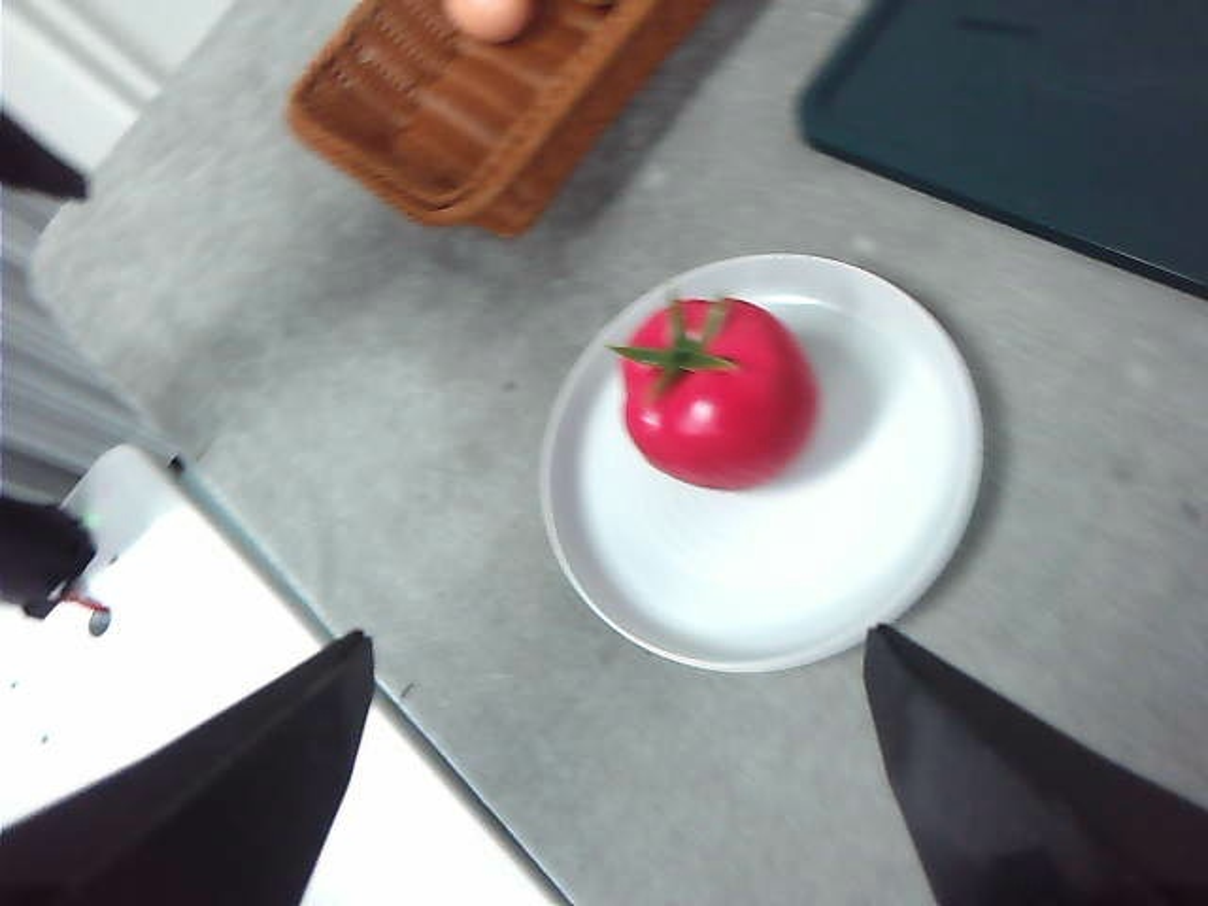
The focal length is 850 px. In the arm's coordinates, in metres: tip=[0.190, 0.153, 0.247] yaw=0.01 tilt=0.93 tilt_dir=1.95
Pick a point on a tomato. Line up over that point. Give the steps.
Tomato: pixel (720, 382)
Spot straight below the gripper: (884, 800)
Gap right in the image ≈ -0.030 m
Gap up in the image ≈ 0.137 m
Image right, in the arm's axes = (cos(yaw), sin(yaw)) = (cos(0.01), sin(0.01)) = (1.000, 0.010)
Image up, in the arm's axes = (-sin(yaw), cos(yaw)) = (-0.010, 1.000)
Move = gap right × image right + gap up × image up = -0.030 × (1.000, 0.010) + 0.137 × (-0.010, 1.000) = (-0.031, 0.137) m
New position = tip + move = (0.190, 0.153) + (-0.031, 0.137) = (0.159, 0.290) m
Length of the move = √((-0.031)² + 0.137²) = 0.140 m
Already lined up (within 0.02 m)? 0.140 ≥ 0.02, so no
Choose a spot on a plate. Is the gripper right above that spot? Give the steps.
Plate: pixel (769, 576)
Spot straight below the gripper: (884, 800)
Gap right in the image ≈ -0.033 m
Gap up in the image ≈ 0.083 m
Image right, in the arm's axes = (cos(yaw), sin(yaw)) = (cos(0.01), sin(0.01)) = (1.000, 0.010)
Image up, in the arm's axes = (-sin(yaw), cos(yaw)) = (-0.010, 1.000)
Move = gap right × image right + gap up × image up = -0.033 × (1.000, 0.010) + 0.083 × (-0.010, 1.000) = (-0.034, 0.083) m
New position = tip + move = (0.190, 0.153) + (-0.034, 0.083) = (0.156, 0.236) m
Length of the move = √((-0.034)² + 0.083²) = 0.090 m
Lined up (within 0.02 m)? 0.090 ≥ 0.02, so no
